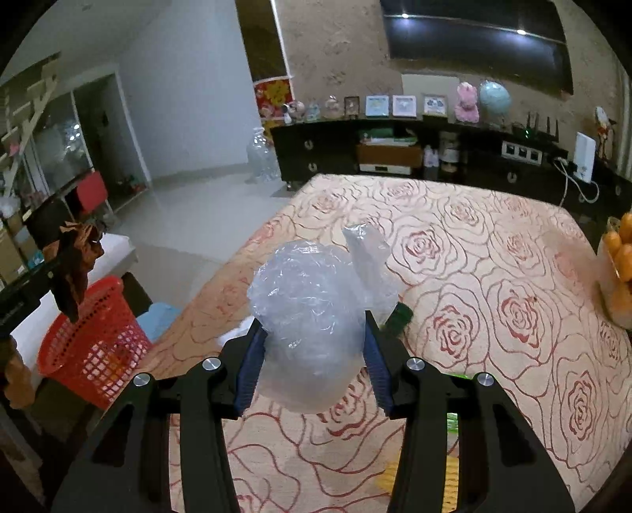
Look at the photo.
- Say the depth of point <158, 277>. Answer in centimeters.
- Approx. 108.5 centimeters.
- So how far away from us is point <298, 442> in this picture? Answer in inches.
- Approx. 6.1 inches.
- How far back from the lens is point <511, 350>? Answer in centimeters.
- Approx. 17.1 centimeters.
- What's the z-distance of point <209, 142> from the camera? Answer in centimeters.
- Approx. 213.2 centimeters.
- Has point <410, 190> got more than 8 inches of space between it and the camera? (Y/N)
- Y.
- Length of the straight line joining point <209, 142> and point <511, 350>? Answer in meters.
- Approx. 2.668 meters.
